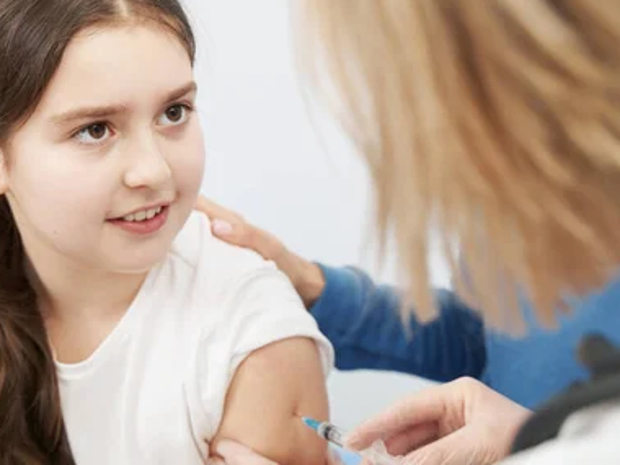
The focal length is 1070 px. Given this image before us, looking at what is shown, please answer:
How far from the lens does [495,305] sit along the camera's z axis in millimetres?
699

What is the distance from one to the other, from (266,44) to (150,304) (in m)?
0.79

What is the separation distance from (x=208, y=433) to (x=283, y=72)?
881mm

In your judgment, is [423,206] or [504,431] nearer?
[423,206]

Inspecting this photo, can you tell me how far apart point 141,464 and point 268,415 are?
0.56 ft

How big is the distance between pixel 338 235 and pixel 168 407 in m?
0.83

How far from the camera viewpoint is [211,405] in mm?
1182

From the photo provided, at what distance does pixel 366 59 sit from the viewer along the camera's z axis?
2.08 ft

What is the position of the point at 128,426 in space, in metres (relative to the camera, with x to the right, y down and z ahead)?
(-0.21, 0.23, 1.23)

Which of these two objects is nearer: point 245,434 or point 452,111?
point 452,111

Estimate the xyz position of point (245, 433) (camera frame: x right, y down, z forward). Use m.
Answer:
(-0.07, 0.22, 1.18)

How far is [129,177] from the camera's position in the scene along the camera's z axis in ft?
3.55

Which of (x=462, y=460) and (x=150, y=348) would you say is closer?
(x=462, y=460)

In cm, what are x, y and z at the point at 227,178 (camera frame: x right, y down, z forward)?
(-16, -10, 203)

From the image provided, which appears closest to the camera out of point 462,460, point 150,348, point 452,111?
point 452,111

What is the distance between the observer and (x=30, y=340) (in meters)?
1.28

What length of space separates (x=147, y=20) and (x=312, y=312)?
0.47 m

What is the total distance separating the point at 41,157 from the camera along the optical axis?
1102mm

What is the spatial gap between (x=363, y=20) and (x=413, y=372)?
0.91 m

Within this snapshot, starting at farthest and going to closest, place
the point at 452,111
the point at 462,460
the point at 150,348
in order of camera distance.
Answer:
the point at 150,348 > the point at 462,460 > the point at 452,111

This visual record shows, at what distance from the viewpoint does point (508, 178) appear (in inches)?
24.4

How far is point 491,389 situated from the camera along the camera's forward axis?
1.17 m

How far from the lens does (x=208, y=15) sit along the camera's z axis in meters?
1.92
